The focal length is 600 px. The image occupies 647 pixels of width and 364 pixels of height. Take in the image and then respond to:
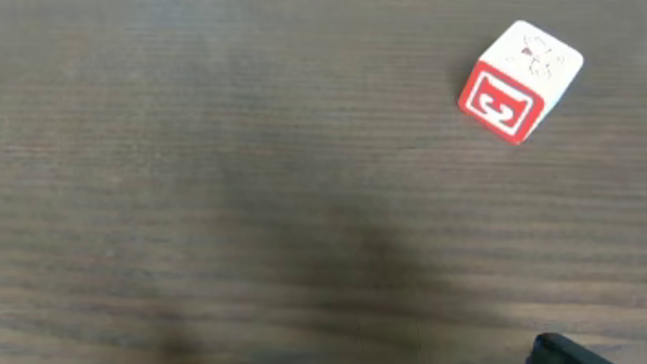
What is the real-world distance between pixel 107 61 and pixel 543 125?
0.607 ft

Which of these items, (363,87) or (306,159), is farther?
(363,87)

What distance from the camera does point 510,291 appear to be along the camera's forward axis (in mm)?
217

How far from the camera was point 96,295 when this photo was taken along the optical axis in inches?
7.70

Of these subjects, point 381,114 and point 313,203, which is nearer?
point 313,203

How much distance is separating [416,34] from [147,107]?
12.6cm

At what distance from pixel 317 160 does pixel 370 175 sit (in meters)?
0.021

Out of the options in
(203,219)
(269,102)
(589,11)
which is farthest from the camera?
(589,11)

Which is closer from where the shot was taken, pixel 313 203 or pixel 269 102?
pixel 313 203

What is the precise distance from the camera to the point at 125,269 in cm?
20.1

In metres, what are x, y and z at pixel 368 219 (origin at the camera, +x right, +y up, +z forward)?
(0.016, -0.014, 0.224)

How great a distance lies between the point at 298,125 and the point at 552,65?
0.320ft

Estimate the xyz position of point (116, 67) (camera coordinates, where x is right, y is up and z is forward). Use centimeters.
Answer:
(-8.9, 4.9, 24.6)

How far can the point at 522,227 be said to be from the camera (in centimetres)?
23.1

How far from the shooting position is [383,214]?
22.6cm

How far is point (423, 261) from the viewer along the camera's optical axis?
0.716 feet

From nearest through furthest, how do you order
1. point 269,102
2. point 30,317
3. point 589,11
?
point 30,317
point 269,102
point 589,11

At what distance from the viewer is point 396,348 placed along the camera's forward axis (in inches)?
7.91

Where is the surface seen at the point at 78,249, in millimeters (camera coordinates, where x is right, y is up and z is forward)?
(-87, -24, 203)

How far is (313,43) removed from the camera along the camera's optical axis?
10.48 inches

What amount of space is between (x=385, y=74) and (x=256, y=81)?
5.6 centimetres

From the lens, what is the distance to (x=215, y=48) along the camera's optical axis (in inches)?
10.17
